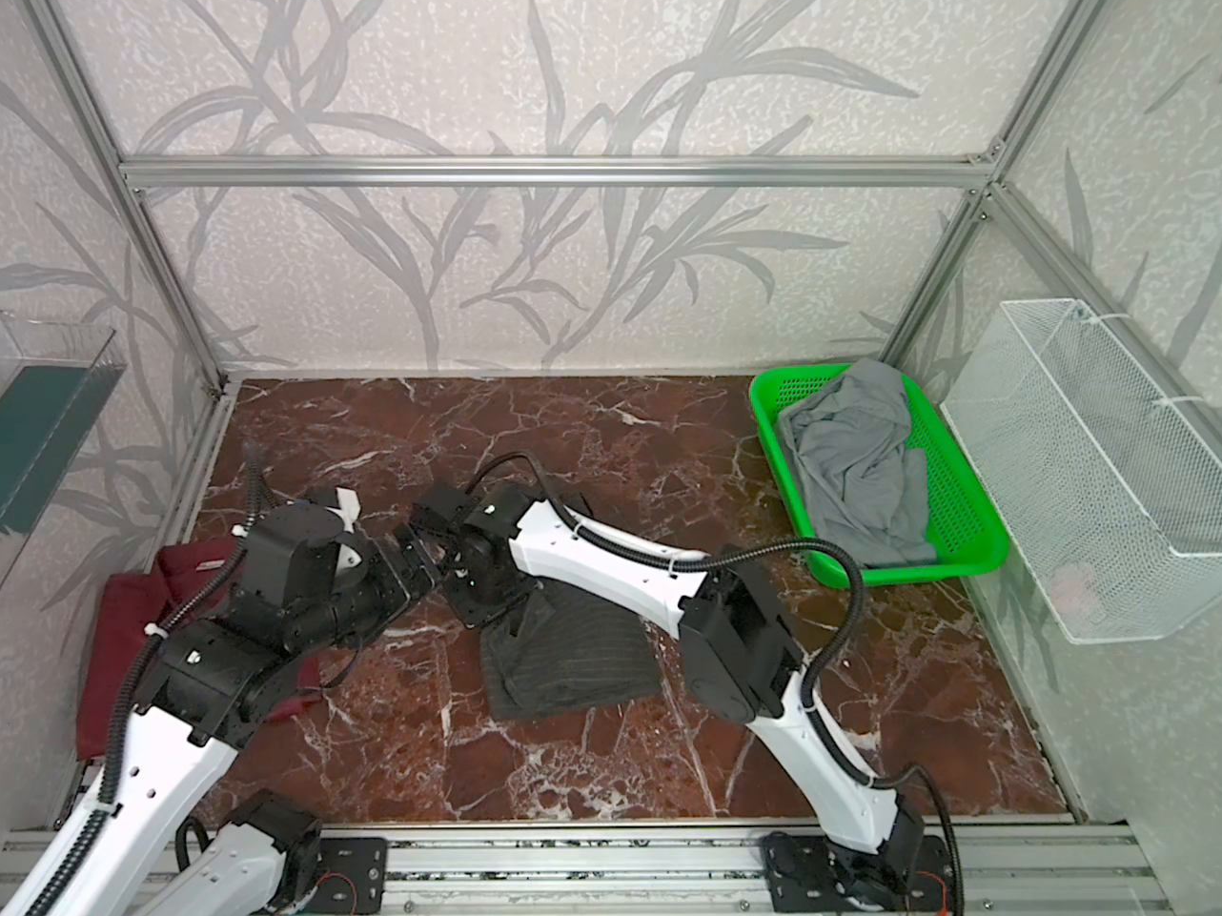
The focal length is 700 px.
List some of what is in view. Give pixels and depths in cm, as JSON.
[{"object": "aluminium cage frame", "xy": [132, 177], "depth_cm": 96.3}]
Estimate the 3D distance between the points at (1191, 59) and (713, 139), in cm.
48.9
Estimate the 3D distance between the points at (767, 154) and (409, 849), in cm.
100.0
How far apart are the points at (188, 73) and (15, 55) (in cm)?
18.0
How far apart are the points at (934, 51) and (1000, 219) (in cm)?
25.8
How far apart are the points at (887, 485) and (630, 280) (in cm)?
50.2
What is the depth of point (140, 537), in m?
1.065
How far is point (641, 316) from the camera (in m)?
1.205
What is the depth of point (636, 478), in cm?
111.1
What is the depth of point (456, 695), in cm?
88.7
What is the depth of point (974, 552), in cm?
96.7
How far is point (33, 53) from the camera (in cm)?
82.8
